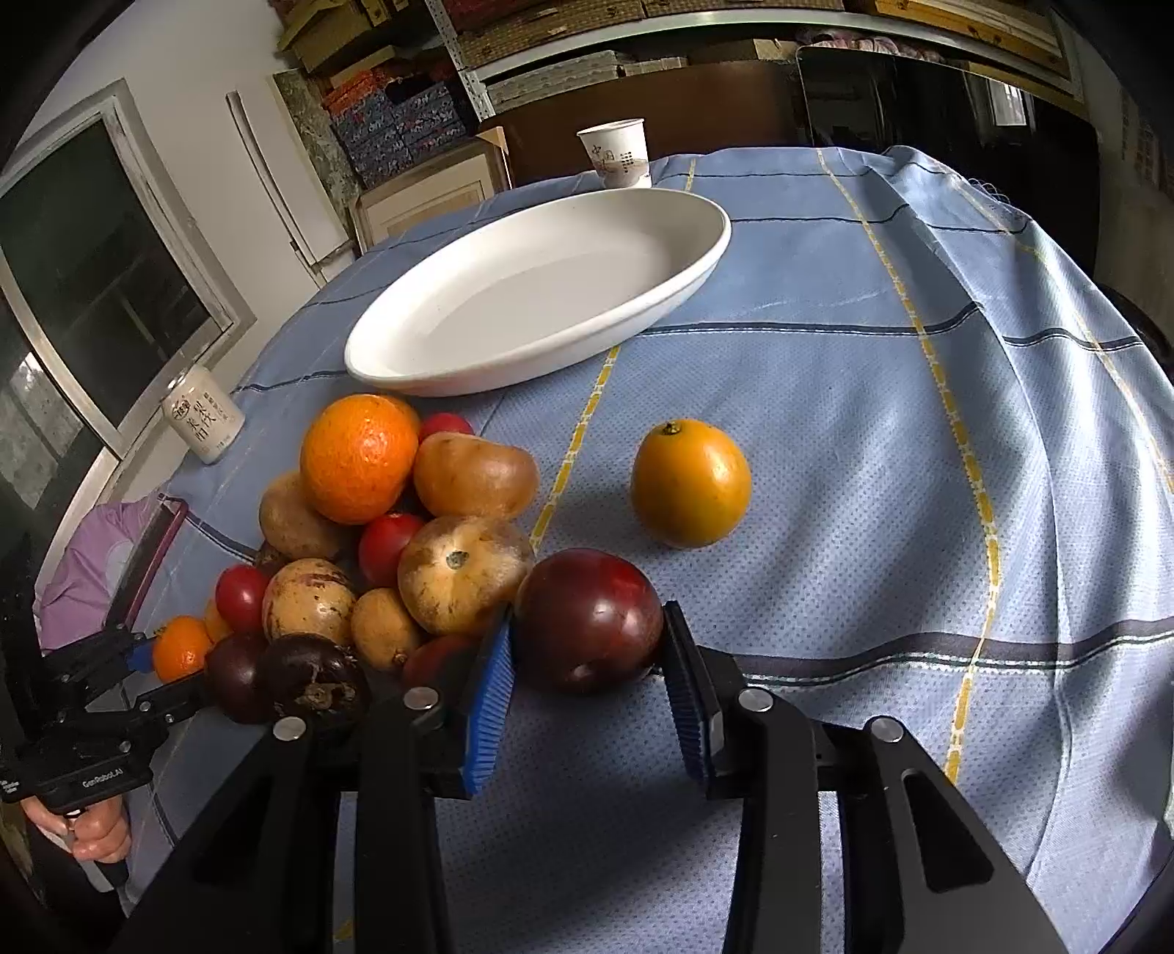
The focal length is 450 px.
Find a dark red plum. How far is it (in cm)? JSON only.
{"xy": [589, 621], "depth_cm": 10.1}
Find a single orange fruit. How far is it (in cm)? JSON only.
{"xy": [690, 483], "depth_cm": 12.3}
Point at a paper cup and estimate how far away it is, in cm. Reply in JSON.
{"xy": [617, 155], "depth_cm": 37.1}
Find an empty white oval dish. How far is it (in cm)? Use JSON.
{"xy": [544, 287], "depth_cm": 28.2}
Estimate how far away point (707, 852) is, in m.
0.08
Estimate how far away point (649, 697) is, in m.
0.12
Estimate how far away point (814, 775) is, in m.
0.05
